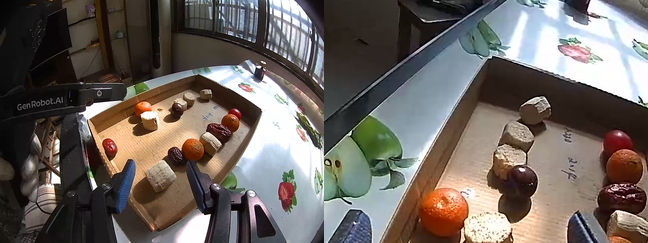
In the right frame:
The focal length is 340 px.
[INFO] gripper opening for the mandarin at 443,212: 33 millimetres
